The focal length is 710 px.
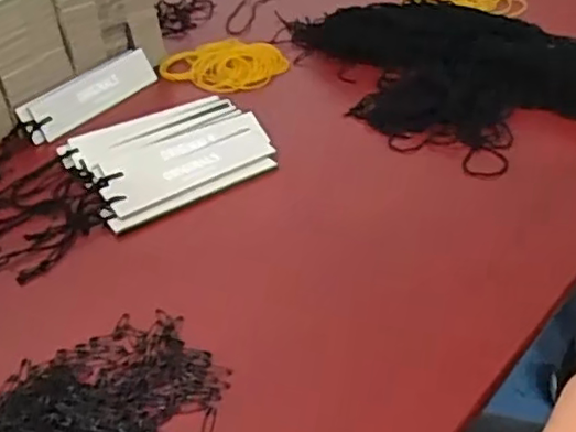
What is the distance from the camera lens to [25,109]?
574 millimetres

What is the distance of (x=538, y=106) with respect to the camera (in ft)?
1.859

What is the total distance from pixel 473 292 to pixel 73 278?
23.9 centimetres

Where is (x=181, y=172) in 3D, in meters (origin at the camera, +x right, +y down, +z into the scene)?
(-0.076, -0.031, 0.507)

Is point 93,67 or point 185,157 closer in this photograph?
point 185,157

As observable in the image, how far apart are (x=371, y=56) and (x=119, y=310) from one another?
0.344 meters

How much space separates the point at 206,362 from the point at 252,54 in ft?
1.199

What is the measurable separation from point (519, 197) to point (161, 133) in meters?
0.265

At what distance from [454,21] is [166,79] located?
0.265 m

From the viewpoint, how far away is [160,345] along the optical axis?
15.06 inches

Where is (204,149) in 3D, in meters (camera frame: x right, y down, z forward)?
(-0.062, -0.049, 0.527)

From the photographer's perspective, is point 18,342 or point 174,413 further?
point 18,342

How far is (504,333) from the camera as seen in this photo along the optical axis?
38.1 centimetres

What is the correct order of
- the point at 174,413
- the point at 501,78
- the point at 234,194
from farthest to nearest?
the point at 501,78 → the point at 234,194 → the point at 174,413

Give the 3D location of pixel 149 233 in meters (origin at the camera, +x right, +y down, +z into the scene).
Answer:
(-0.090, 0.011, 0.462)

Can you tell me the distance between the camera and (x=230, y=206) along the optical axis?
484 millimetres

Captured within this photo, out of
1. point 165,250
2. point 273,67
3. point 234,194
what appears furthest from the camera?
point 273,67

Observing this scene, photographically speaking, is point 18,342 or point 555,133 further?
point 555,133

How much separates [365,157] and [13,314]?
0.265 m

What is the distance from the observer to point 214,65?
0.658 meters

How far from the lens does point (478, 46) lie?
588 mm

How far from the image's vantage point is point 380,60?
628mm

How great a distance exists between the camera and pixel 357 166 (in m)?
0.519
